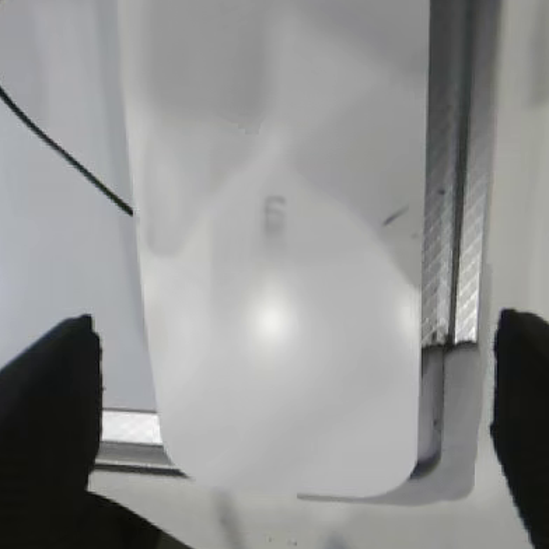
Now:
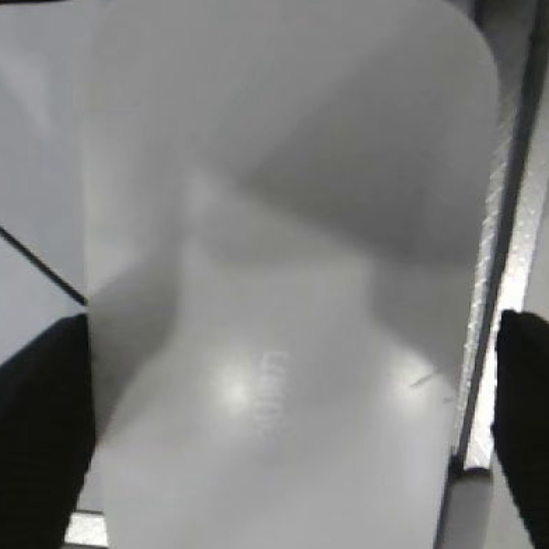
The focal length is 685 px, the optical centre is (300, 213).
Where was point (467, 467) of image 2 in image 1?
[456, 342]
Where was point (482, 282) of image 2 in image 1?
[454, 169]
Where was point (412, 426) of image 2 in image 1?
[388, 259]
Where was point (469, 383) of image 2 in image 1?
[452, 262]
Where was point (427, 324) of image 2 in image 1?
[392, 165]
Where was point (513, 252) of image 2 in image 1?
[478, 140]
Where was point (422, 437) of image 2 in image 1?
[397, 269]
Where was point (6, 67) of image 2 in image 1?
[63, 13]
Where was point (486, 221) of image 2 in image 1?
[453, 115]
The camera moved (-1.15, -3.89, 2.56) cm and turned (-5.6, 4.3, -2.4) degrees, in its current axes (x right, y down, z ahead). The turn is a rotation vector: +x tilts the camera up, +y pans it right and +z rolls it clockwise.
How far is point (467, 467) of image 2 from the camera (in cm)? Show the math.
Match in image 1: (456, 342)
Lens distortion: small
Corrected for the turn = (456, 342) rotated by (5.6, -4.3, 2.4) degrees = (397, 278)
Disparity in y = 278 - 467 = -189 px
Pixels from centre = 278 - 213 = 65 px
Depth = (focal length · move down - pixels from centre · move ahead) / disparity = (685 · (-3.89) - 65 · 2.56) / (-189) = (-2664.65 - 166.4) / (-189) = -2831.05 / (-189) = 15.0 cm
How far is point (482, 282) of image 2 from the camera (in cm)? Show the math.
Match in image 1: (454, 169)
Lens distortion: small
Corrected for the turn = (454, 169) rotated by (5.6, -4.3, 2.4) degrees = (405, 108)
Disparity in y = 108 - 282 = -174 px
Pixels from centre = 108 - 213 = -105 px
Depth = (focal length · move down - pixels from centre · move ahead) / disparity = (685 · (-3.89) - (-105) · 2.56) / (-174) = (-2664.65 - (-268.8)) / (-174) = -2395.85 / (-174) = 13.8 cm
